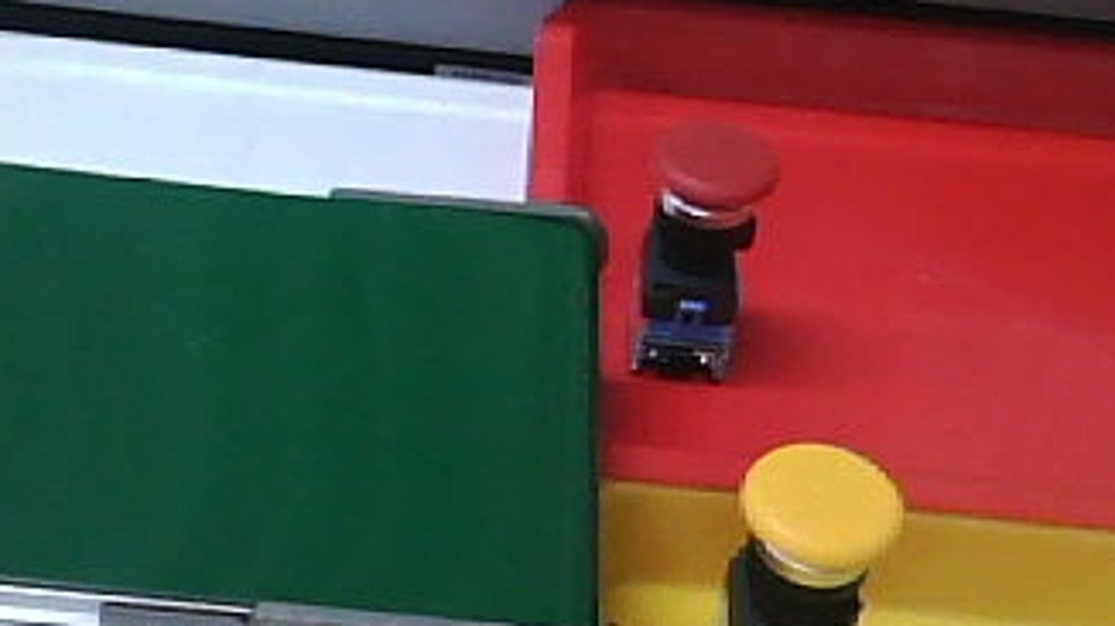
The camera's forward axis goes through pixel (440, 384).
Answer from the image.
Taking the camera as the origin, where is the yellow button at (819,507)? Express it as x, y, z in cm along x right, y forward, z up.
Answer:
(8.8, 39.1, -2.9)
